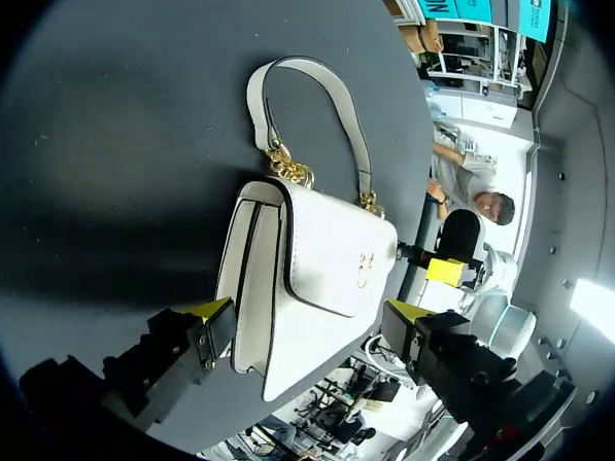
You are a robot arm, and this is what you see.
From where the picture was taken, the point at (327, 80) is about 15.3cm away.
The point at (432, 194) is farther from the camera than the point at (390, 86) by 85.2cm.
Between the point at (349, 274) and the point at (145, 210), the one lying at greater depth is the point at (349, 274).
